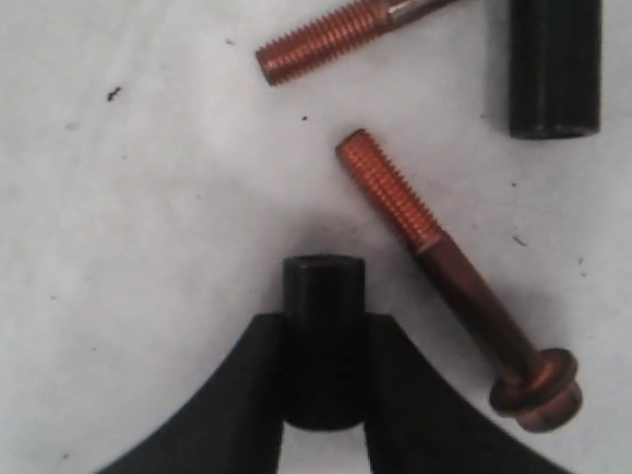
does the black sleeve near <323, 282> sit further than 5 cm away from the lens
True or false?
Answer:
true
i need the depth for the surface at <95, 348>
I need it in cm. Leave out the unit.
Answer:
12.3
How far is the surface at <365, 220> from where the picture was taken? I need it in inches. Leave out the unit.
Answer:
4.8
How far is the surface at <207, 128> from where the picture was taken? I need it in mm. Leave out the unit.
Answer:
120
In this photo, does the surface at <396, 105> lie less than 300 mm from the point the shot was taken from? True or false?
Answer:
true
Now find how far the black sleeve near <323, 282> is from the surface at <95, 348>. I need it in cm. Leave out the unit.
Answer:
5.6
